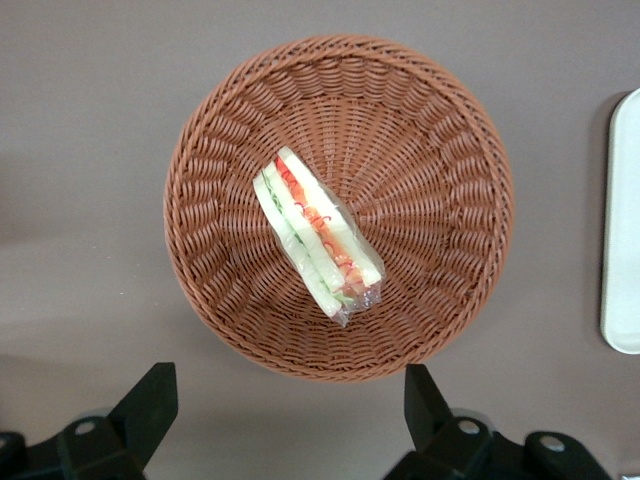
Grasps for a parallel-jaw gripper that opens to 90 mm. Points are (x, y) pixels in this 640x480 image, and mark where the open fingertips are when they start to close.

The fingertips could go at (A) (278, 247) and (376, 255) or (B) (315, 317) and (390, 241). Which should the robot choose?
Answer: B

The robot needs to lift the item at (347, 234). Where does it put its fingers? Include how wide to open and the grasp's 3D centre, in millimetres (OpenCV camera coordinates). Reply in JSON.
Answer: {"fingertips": [[290, 280], [366, 220]], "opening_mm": 72, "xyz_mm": [4, 4, 285]}

